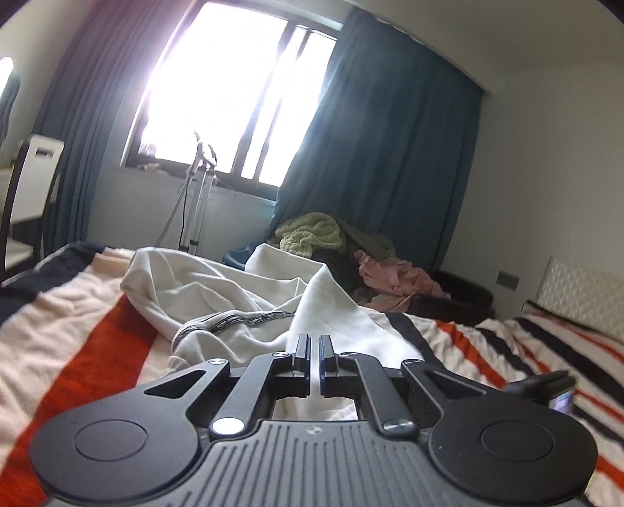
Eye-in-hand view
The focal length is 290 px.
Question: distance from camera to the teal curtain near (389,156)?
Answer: 1.93 meters

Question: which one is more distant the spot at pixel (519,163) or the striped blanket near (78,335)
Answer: The spot at pixel (519,163)

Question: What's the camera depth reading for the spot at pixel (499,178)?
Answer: 1.82 meters

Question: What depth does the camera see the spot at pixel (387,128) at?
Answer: 1.85 meters

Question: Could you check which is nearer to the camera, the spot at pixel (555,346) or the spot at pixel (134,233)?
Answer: The spot at pixel (555,346)

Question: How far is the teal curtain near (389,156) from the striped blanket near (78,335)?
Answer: 2.06 meters

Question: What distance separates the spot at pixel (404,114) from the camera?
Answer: 1.86 meters

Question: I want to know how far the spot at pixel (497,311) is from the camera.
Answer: 1.69 meters

